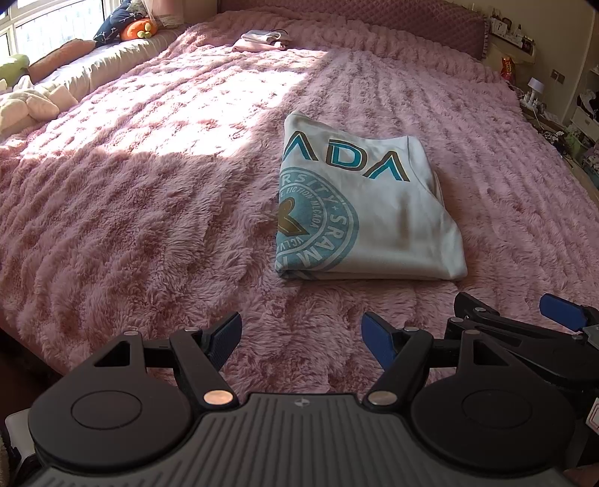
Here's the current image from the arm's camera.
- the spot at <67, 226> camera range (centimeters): 35
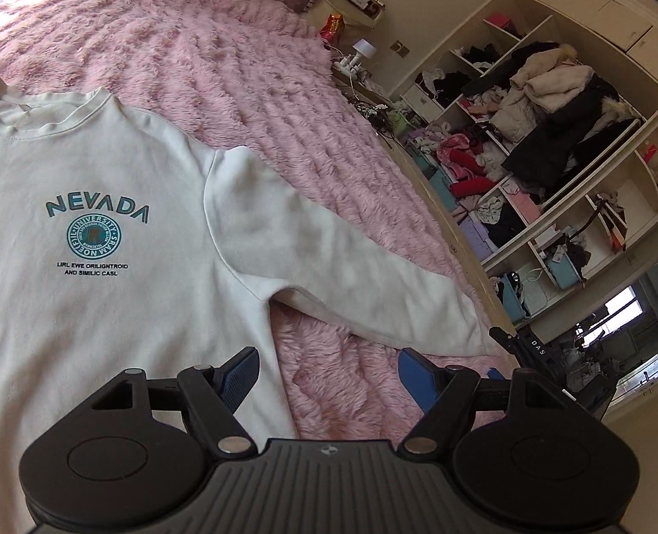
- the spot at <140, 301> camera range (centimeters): 19
